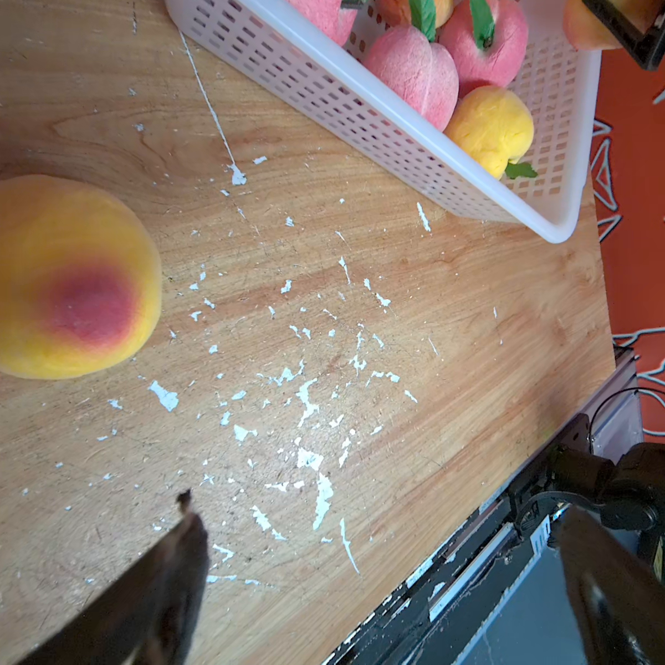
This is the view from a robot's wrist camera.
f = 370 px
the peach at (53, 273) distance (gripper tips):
14 cm
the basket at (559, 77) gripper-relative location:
18 cm to the right, 12 cm up and 34 cm forward
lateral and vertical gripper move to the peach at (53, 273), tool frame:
12 cm to the left and 4 cm up
